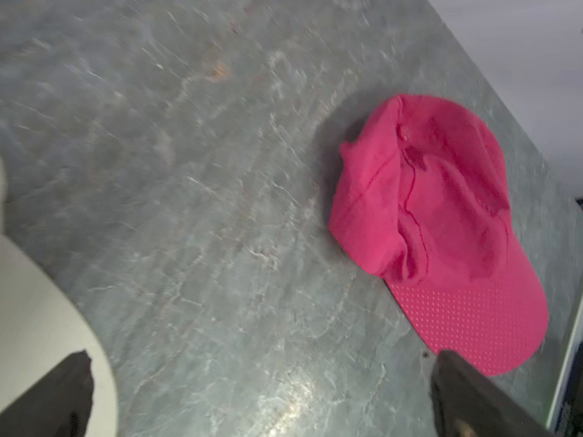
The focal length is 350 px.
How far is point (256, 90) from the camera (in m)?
0.287
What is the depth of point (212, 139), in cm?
25.9
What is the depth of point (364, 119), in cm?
32.6
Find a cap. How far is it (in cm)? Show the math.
Location: (419, 220)
Endpoints: (364, 127), (543, 336)
Apparent size = sqrt((543 - 364)^2 + (336 - 127)^2) = 275 px
True size ≈ 24.0 cm
Distance from the camera = focal length * true size / apparent size = 350 * 24.0 / 275 = 30.5 cm
